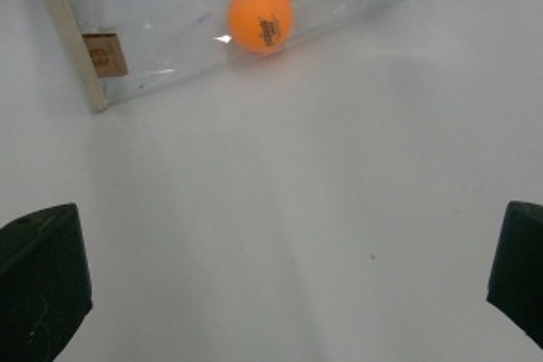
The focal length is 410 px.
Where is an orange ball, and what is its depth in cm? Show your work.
Position in the image: (270, 23)
Edge pixels: (229, 27), (291, 27)
Span in the image = 291 - 229 = 62 px
Physical span ≈ 3.9 cm
Distance = focal length * physical span / span in the image = 410 * 3.9 / 62 = 25.8 cm
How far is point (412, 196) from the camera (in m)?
0.25
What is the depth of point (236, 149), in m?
0.26
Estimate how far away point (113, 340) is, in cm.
23.5
